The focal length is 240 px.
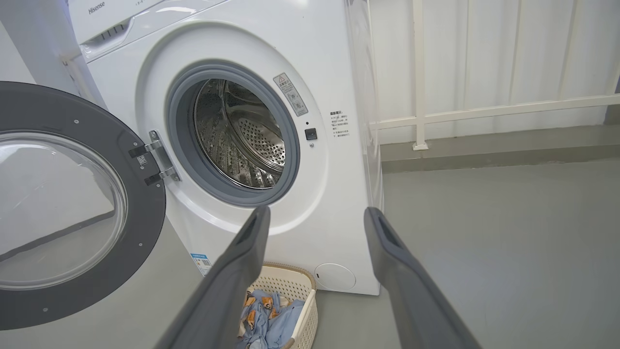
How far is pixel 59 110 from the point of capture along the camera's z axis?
16.72 inches

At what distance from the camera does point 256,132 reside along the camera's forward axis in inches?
32.19

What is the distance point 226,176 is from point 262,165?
225 mm

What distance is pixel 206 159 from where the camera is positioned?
63.0 cm

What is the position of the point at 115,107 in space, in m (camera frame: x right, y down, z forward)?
(-0.452, -0.157, 0.546)

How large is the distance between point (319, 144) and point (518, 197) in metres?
0.855

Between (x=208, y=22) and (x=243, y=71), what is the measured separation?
9.2cm

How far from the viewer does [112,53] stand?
0.479 meters

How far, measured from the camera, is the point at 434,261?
67.4cm

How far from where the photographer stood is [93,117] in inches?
18.28

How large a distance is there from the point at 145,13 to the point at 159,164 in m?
0.321

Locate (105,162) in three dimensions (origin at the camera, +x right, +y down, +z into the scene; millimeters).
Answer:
(-421, -25, 484)

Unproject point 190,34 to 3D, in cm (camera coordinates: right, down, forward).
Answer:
(-21.2, -25.5, 42.4)

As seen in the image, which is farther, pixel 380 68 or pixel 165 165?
pixel 380 68

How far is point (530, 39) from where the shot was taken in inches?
34.67

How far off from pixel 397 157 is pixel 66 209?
1.176 metres

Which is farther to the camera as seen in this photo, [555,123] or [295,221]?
[555,123]

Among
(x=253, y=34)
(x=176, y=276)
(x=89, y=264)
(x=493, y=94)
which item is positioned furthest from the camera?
(x=493, y=94)

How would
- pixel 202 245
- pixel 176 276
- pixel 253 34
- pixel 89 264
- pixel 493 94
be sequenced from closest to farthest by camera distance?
pixel 253 34 → pixel 89 264 → pixel 202 245 → pixel 176 276 → pixel 493 94

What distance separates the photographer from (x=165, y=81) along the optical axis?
0.493 meters

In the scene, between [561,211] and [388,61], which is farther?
[388,61]

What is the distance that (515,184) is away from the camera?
0.909 m

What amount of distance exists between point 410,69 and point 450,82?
19.1cm
